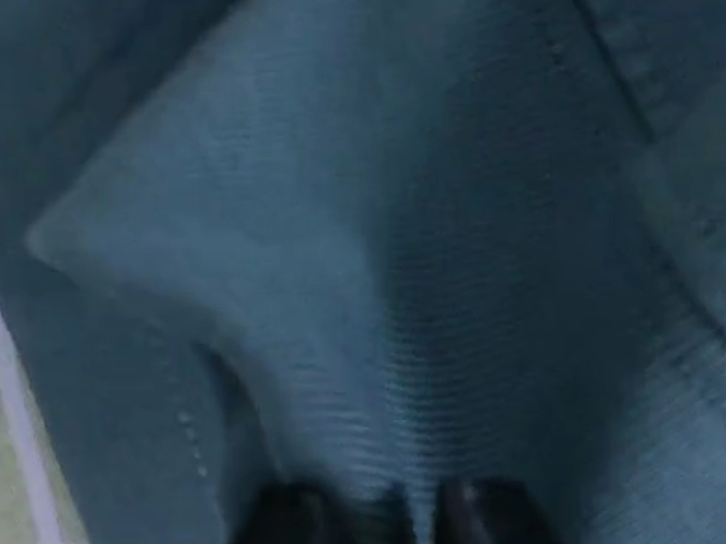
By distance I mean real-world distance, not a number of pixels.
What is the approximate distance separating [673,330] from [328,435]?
0.118 ft

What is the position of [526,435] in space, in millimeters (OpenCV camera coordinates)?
(14, 14, 147)

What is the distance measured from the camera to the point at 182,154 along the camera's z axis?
143mm

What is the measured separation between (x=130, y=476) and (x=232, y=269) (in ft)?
0.174

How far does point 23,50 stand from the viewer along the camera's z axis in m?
0.168

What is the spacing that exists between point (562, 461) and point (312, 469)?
3.1 centimetres

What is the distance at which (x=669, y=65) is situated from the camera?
0.148 m

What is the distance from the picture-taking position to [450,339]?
5.86 inches

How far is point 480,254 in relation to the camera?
151 mm

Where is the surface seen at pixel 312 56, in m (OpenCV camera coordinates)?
(-0.005, -0.019, 0.148)

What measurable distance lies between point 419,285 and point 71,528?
0.064 m

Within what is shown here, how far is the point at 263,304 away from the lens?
0.136 metres

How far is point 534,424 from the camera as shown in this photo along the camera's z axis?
0.148 m

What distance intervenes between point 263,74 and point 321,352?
0.027 meters

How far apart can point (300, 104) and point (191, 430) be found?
0.162ft

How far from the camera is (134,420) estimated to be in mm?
183

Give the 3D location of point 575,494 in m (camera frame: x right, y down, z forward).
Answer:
(0.018, 0.019, 0.144)

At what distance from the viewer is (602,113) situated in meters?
0.150
